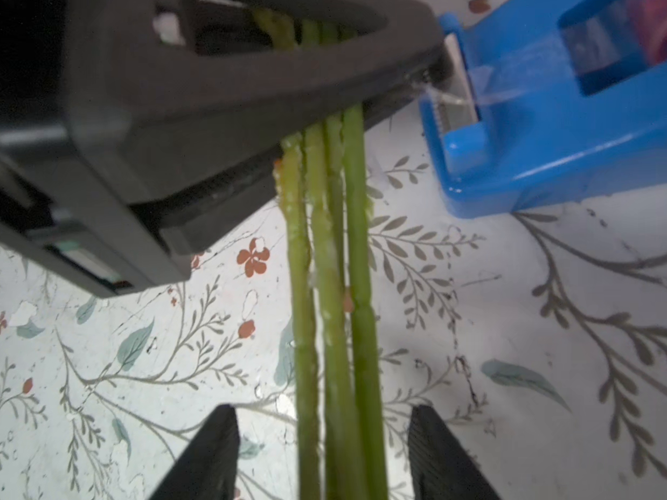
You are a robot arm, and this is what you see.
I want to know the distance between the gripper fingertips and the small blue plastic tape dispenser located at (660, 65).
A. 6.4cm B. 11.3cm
B. 11.3cm

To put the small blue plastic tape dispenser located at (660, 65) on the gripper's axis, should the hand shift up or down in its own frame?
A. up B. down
A. up

